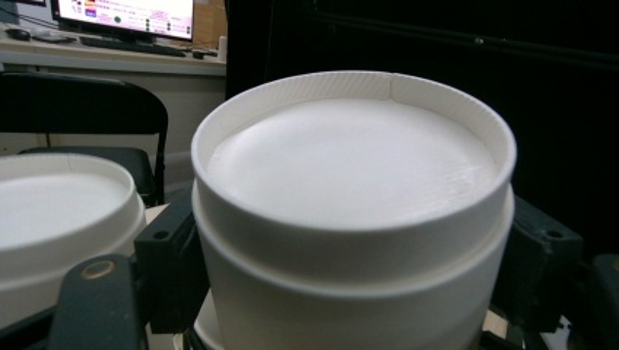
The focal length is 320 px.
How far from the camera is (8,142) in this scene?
1.20 metres

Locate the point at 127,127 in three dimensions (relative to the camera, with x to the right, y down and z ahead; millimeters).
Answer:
(-520, -137, 901)

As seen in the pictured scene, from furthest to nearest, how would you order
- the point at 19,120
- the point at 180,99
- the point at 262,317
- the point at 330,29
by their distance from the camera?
the point at 180,99
the point at 330,29
the point at 19,120
the point at 262,317

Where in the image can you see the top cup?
(351, 212)

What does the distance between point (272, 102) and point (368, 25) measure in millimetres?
1275

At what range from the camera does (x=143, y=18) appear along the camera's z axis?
1.58 meters

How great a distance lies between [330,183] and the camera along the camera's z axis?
2.91 inches

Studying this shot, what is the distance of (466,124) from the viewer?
0.09 m

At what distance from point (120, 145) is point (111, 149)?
35.1 cm

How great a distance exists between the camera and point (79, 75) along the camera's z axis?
49.51 inches

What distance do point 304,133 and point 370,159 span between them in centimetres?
2.1

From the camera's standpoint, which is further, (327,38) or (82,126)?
(327,38)

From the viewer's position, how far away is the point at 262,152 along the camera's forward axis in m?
0.09

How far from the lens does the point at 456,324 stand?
2.44 inches

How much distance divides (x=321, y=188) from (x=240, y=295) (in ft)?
0.09

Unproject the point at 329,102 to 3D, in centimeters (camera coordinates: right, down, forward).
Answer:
(0.7, -2.5, 10.8)

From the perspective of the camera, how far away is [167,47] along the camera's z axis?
1729mm

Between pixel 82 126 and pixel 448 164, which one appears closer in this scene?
pixel 448 164
